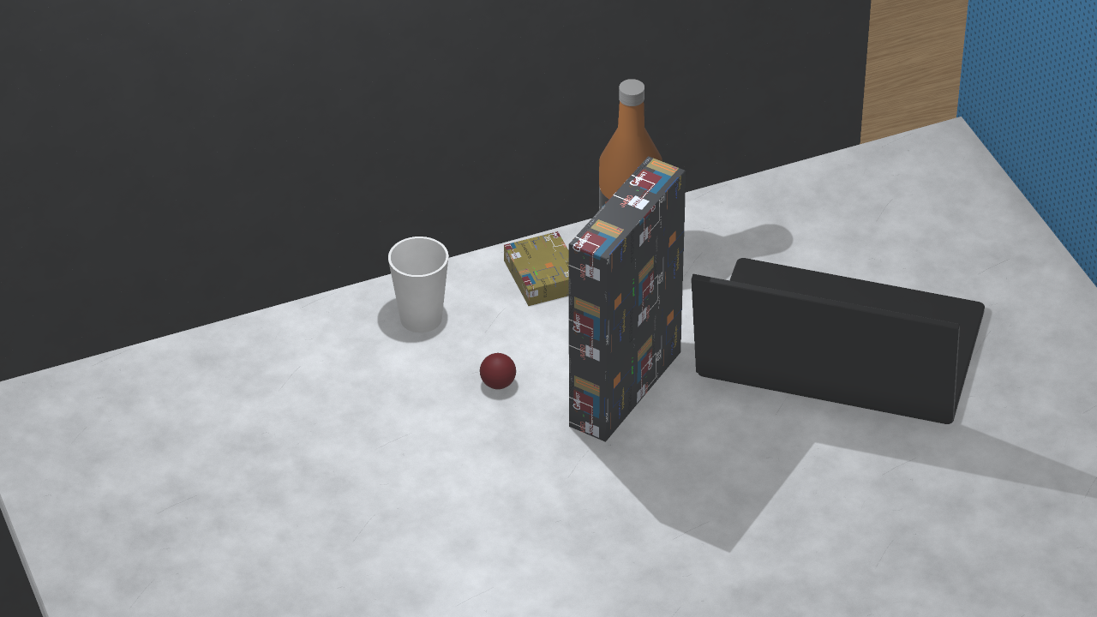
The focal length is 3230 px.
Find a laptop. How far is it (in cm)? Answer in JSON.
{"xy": [836, 338], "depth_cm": 373.8}
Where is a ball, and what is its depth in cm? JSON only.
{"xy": [497, 371], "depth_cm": 383.9}
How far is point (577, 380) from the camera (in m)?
3.761
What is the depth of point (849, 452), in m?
3.789
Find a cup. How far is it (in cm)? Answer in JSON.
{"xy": [419, 281], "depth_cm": 387.2}
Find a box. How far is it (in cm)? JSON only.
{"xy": [539, 267], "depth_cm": 398.5}
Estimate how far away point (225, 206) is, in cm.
425.3
